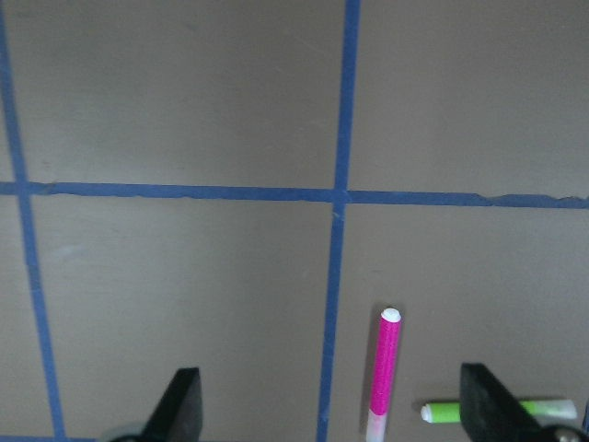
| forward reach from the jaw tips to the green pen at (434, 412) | 188 millimeters |
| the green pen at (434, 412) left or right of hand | right |
